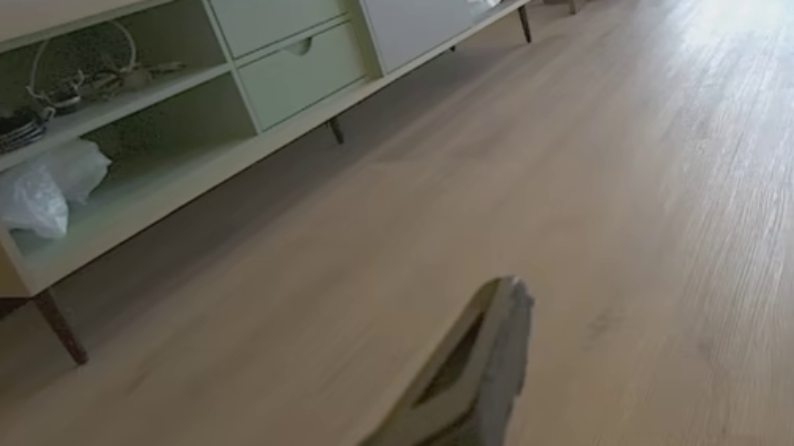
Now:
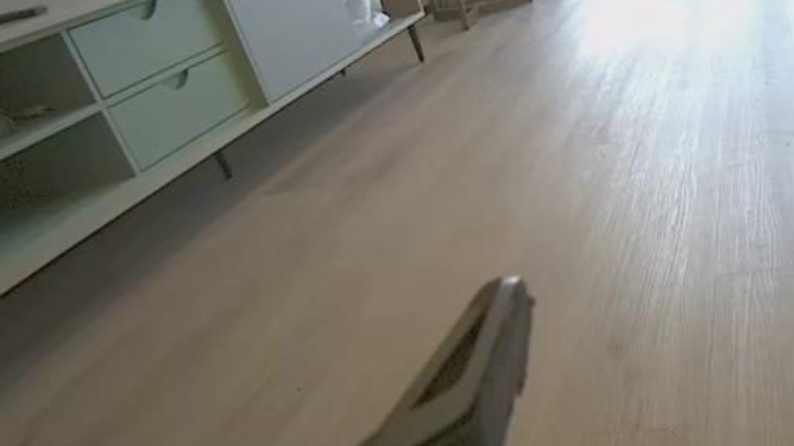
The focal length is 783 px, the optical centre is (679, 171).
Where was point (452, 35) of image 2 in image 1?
[560, 18]
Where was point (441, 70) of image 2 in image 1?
[547, 52]
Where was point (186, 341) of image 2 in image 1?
[292, 296]
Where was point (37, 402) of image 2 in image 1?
[152, 341]
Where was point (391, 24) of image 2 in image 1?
[503, 4]
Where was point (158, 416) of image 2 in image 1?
[261, 367]
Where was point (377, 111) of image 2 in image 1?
[482, 88]
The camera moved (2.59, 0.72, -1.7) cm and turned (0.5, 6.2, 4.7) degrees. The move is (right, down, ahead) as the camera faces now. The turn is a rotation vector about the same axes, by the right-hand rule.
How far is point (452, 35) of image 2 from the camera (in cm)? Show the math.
Same point in image 1: (560, 18)
Lens distortion: small
Corrected for the turn = (560, 18) rotated by (-0.5, -6.2, -4.7) degrees = (460, 36)
Disparity in x = 460 - 452 = 8 px, too small to triangulate
Estimated depth ≈ 291.7 cm
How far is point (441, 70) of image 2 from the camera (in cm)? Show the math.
Same point in image 1: (547, 52)
Lens distortion: small
Corrected for the turn = (547, 52) rotated by (-0.5, -6.2, -4.7) degrees = (449, 71)
Disparity in x = 449 - 441 = 8 px, too small to triangulate
Estimated depth ≈ 250.4 cm
